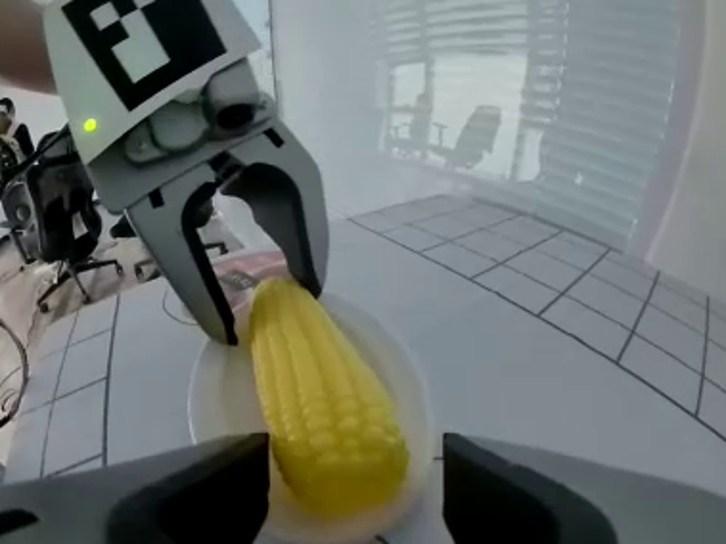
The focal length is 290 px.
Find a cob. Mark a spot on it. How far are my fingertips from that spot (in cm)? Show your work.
Where the fingertips would meet: at (335, 435), depth ~ 10.7 cm
Cob: at (338, 441), depth ~ 8.6 cm
Ahead = object depth - fingertip depth = 8.6 - 10.7 = -2.1 cm
Right of the fingertips ~ 0.2 cm
Down from the fingertips ~ -0.8 cm
Straight-line distance = sqrt(ahead**2 + right**2 + down**2) = sqrt((-2.1)**2 + 0.2**2 + (-0.8)**2) = 2.3 cm
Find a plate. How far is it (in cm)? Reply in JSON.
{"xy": [223, 399], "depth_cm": 14.3}
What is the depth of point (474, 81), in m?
0.366
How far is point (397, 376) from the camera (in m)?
0.156
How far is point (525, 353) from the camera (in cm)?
17.3
